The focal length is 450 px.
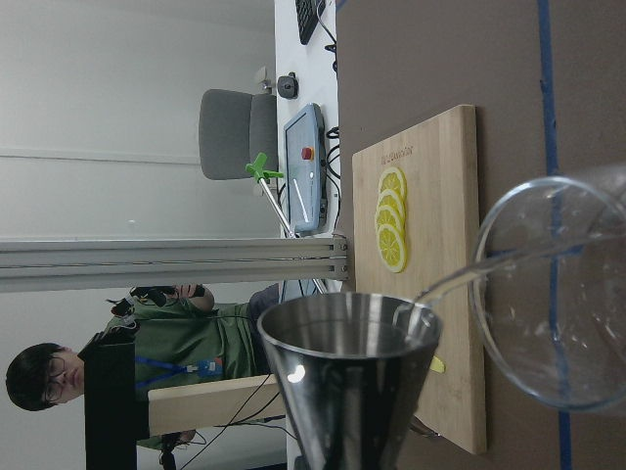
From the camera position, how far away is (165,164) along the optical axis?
2503mm

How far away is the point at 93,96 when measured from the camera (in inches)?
94.29

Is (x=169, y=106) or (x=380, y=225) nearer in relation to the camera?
(x=380, y=225)

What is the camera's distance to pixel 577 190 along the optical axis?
0.457 ft

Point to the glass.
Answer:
(558, 323)

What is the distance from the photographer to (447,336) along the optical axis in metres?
0.454

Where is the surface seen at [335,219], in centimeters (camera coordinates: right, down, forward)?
(4.7, -3.9, 99.1)

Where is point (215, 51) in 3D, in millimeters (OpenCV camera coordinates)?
(-571, -1086, 2654)

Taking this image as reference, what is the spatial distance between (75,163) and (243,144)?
874 millimetres

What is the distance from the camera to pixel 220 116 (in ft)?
7.362

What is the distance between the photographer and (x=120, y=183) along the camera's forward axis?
241.1cm

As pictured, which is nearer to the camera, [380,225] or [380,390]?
[380,390]

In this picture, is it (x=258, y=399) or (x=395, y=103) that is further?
(x=258, y=399)

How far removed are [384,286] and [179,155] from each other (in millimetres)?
2195

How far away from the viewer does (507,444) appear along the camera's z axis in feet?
1.324

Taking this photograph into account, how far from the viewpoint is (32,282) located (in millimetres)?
557

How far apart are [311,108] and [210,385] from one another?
807 millimetres

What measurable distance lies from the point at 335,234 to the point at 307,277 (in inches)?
3.28
